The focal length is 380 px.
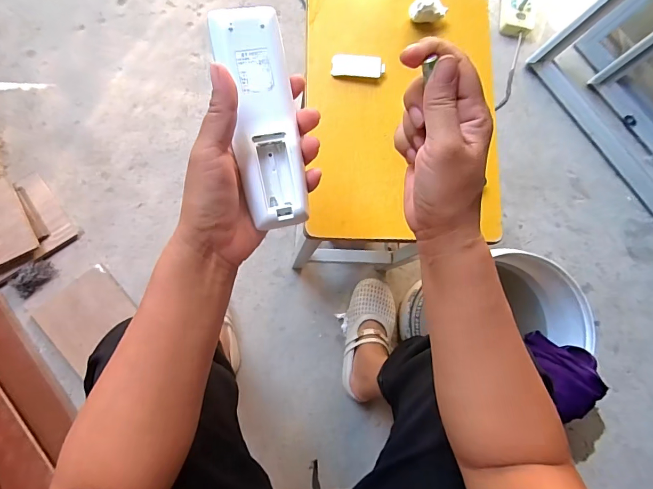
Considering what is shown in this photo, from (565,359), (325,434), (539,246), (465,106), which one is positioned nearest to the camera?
(465,106)

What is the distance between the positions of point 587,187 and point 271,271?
0.788m

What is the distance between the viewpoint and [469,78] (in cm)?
26.0

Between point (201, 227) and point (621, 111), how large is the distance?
3.749ft

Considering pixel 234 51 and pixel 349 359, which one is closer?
pixel 234 51

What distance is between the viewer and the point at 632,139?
0.989 meters

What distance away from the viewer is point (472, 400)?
30.2cm

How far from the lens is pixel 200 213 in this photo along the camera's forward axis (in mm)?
254

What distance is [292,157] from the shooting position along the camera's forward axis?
286mm

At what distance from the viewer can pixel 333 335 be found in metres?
0.832

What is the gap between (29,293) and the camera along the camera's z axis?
0.762 m

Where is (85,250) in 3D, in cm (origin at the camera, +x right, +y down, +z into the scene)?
(-52.2, 1.4, 80.0)

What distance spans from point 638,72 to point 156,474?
137.1cm

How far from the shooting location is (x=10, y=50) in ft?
2.807

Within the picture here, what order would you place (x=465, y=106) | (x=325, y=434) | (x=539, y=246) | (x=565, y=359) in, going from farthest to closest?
(x=539, y=246) > (x=325, y=434) > (x=565, y=359) > (x=465, y=106)

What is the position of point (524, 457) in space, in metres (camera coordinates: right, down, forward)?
(0.146, 0.158, 0.285)

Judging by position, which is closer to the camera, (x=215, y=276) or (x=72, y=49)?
(x=215, y=276)

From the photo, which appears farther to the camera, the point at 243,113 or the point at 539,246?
the point at 539,246

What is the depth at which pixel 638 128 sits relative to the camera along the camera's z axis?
3.250 ft

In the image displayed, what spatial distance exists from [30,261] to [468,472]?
874 millimetres

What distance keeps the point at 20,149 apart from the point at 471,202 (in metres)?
0.955

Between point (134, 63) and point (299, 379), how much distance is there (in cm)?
82.1

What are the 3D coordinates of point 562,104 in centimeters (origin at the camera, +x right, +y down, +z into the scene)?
(57.4, -34.1, 97.7)
